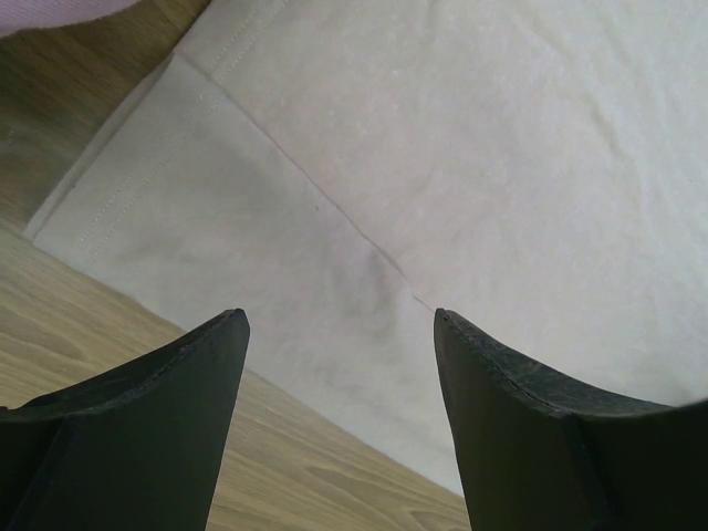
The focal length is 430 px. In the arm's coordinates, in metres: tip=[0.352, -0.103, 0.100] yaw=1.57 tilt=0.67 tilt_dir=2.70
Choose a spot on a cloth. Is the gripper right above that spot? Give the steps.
Cloth: pixel (443, 166)
Going straight down, the gripper lands at: (294, 258)
Offset right in the picture ≈ 0.082 m
Offset up in the picture ≈ 0.045 m
Picture right, in the arm's axes = (cos(yaw), sin(yaw)) = (cos(1.57), sin(1.57)) = (0.001, 1.000)
Picture up, in the arm's axes = (-sin(yaw), cos(yaw)) = (-1.000, 0.001)
Move = offset right × picture right + offset up × picture up = 0.082 × (0.001, 1.000) + 0.045 × (-1.000, 0.001) = (-0.045, 0.082) m
New position = tip + move = (0.352, -0.103) + (-0.045, 0.082) = (0.307, -0.021) m
Length of the move = √((-0.045)² + 0.082²) = 0.094 m
Lined up (within 0.02 m)? 0.094 ≥ 0.02, so no
